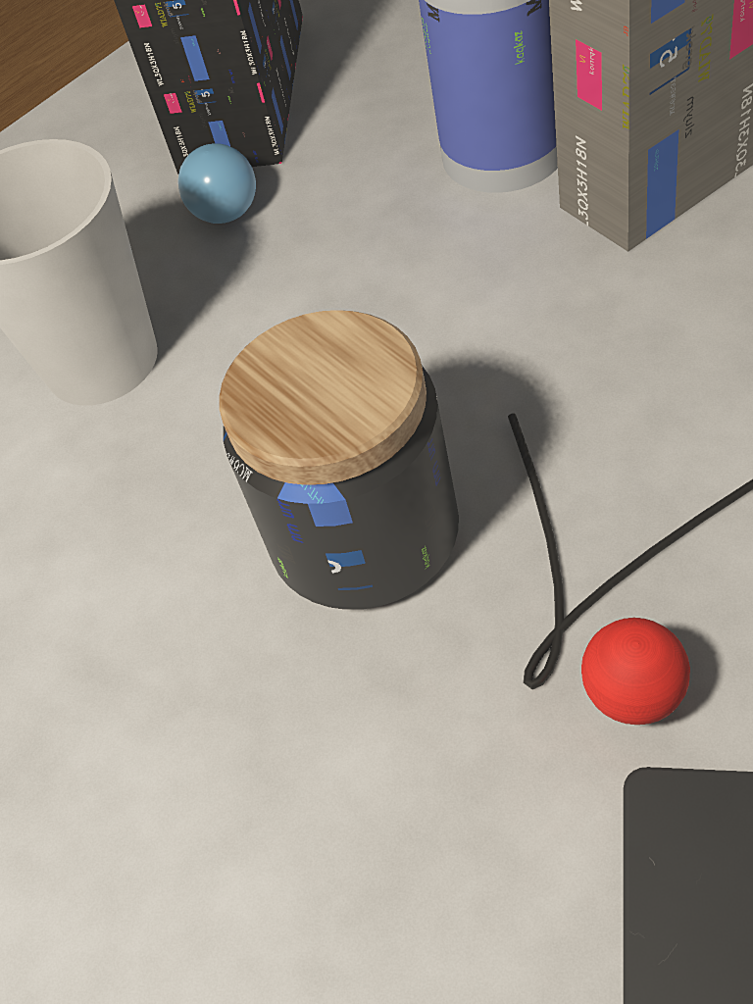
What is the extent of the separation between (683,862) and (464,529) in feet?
0.563

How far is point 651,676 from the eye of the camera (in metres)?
0.424

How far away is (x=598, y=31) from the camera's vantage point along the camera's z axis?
1.710 feet

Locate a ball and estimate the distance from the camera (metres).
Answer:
(217, 183), 0.637 metres

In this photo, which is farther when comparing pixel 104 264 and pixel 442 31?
pixel 442 31

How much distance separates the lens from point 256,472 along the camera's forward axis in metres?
0.445

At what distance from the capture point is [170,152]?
690 mm

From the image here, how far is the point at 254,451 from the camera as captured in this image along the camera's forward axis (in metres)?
0.432

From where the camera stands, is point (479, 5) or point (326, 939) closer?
point (326, 939)

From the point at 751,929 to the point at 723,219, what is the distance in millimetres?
362

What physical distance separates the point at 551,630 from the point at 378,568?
2.96 inches

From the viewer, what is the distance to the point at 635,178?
1.870ft

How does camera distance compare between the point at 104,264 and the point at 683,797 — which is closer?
the point at 683,797

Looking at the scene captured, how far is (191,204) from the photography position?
0.648 metres

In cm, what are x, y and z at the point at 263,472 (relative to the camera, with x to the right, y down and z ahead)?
(-4.2, -1.1, 43.8)

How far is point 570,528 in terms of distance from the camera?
51.0 centimetres

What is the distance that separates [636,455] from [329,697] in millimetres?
174

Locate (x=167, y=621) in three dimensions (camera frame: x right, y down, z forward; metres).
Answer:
(-0.091, 0.052, 0.516)
